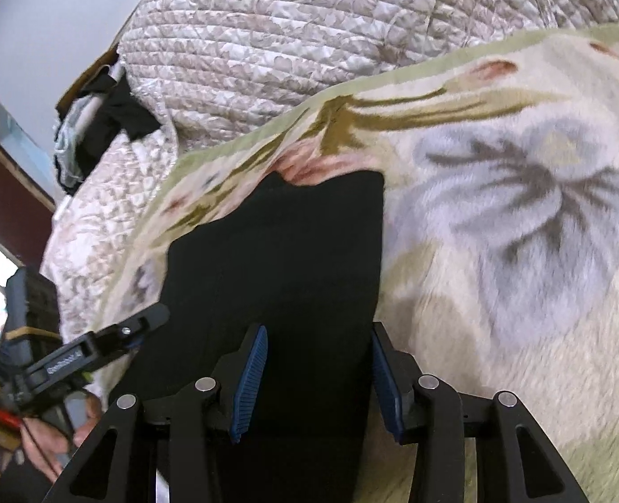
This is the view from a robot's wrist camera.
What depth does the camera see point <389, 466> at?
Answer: 3.0 inches
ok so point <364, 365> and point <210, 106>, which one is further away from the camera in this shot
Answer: point <210, 106>
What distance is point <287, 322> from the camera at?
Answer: 5.1 inches
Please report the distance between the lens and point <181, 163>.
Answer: 20.3 inches
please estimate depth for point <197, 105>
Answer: 18.6 inches
